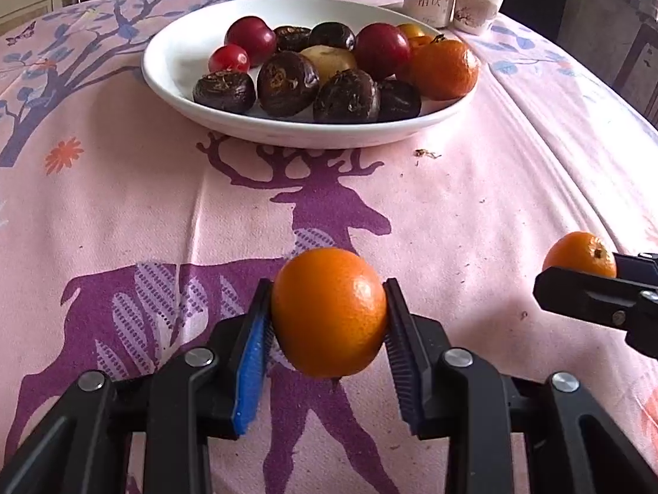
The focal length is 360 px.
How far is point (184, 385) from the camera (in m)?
0.07
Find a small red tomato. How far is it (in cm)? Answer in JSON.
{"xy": [228, 58], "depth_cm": 23.1}
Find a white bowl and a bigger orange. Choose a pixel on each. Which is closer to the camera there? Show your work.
White bowl: pixel (179, 50), depth ~ 26.2 cm
Bigger orange: pixel (330, 303), depth ~ 9.7 cm
Comparison: 9.7 < 26.2
Closer to the camera: bigger orange
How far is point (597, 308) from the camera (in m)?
0.10
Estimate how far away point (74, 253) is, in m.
0.15
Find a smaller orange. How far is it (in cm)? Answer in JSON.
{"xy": [582, 253], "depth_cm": 12.0}
